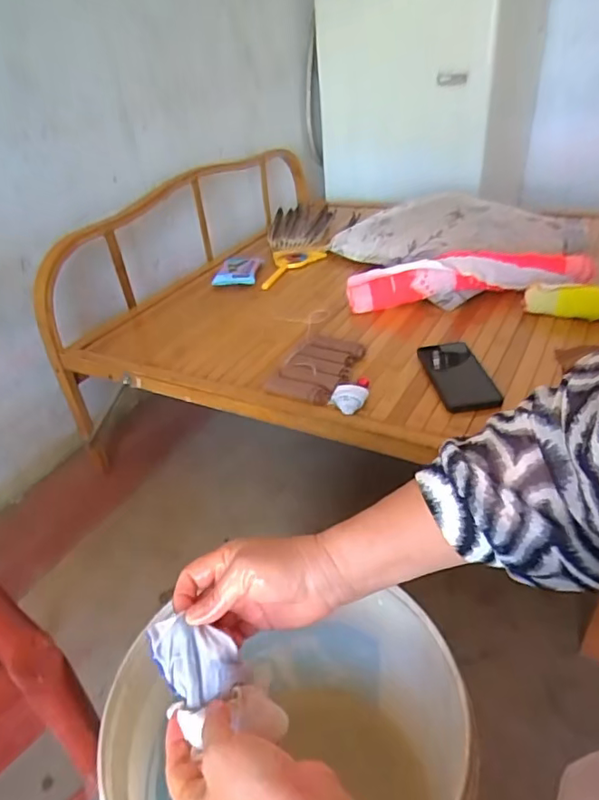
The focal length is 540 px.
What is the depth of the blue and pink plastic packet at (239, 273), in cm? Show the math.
Edge pixels: (211, 284), (261, 261)
Real size: about 12.3 cm
Size in pixels = sqrt((261 - 211)^2 + (284 - 261)^2) = 55 px
Depth = focal length * real size / size in pixels = 540 * 12.3 / 55 = 120.8 cm
